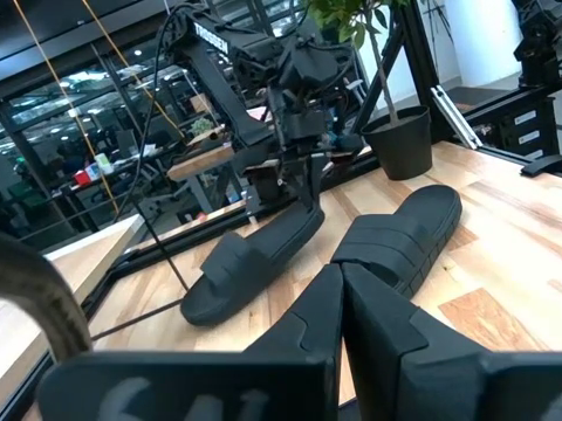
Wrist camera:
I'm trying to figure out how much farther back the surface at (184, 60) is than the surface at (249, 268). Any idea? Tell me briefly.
Something like 0.260 meters.
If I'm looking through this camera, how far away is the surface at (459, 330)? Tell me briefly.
Its depth is about 0.310 meters.
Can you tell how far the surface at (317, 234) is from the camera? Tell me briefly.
It's 0.598 meters away.
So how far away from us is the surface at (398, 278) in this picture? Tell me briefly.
0.354 meters.
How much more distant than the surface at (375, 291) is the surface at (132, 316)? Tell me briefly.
By about 0.524 meters.
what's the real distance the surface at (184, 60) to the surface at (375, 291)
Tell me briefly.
0.759 meters or so.
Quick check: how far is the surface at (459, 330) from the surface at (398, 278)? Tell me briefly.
Around 0.070 meters.
